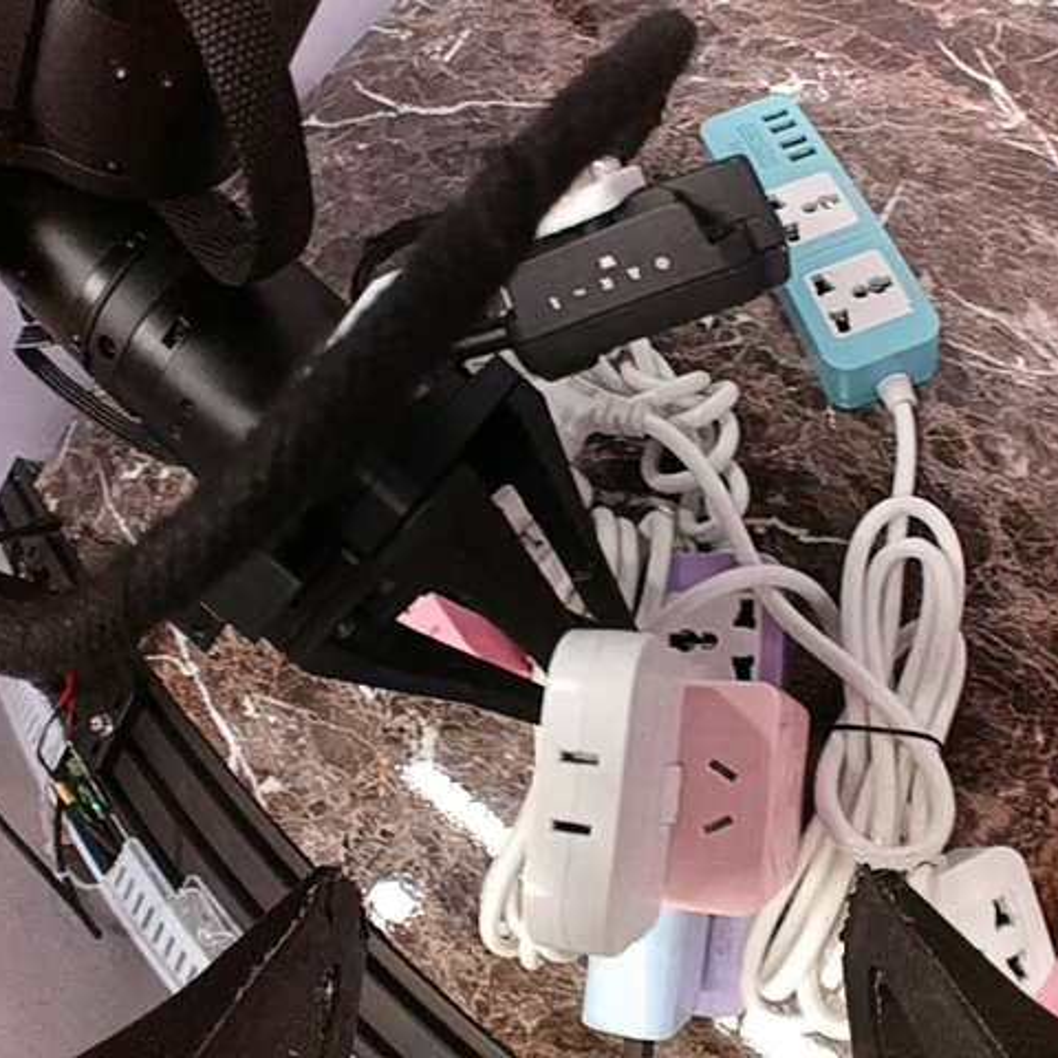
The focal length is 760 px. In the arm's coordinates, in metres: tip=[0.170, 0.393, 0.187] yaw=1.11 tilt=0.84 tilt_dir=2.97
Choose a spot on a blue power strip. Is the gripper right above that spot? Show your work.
Blue power strip: at (860, 314)
Spot straight below the gripper: (713, 861)
Gap right in the image ≈ 0.056 m
Gap up in the image ≈ 0.185 m
Image right, in the arm's axes = (cos(yaw), sin(yaw)) = (cos(1.11), sin(1.11)) = (0.445, 0.896)
Image up, in the arm's axes = (-sin(yaw), cos(yaw)) = (-0.896, 0.445)
Move = gap right × image right + gap up × image up = 0.056 × (0.445, 0.896) + 0.185 × (-0.896, 0.445) = (-0.141, 0.133) m
New position = tip + move = (0.170, 0.393) + (-0.141, 0.133) = (0.029, 0.526) m
Length of the move = √((-0.141)² + 0.133²) = 0.194 m
Lined up (within 0.02 m)? 0.194 ≥ 0.02, so no
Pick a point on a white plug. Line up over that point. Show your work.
White plug: at (607, 783)
Spot straight below the gripper: (713, 861)
Gap right in the image ≈ -0.009 m
Gap up in the image ≈ 0.019 m
Image right, in the arm's axes = (cos(yaw), sin(yaw)) = (cos(1.11), sin(1.11)) = (0.445, 0.896)
Image up, in the arm's axes = (-sin(yaw), cos(yaw)) = (-0.896, 0.445)
Move = gap right × image right + gap up × image up = -0.009 × (0.445, 0.896) + 0.019 × (-0.896, 0.445) = (-0.021, 0.000) m
New position = tip + move = (0.170, 0.393) + (-0.021, 0.000) = (0.149, 0.393) m
Length of the move = √((-0.021)² + 0.000²) = 0.021 m
Lined up to begin with (within 0.02 m)? 0.021 ≥ 0.02, so no
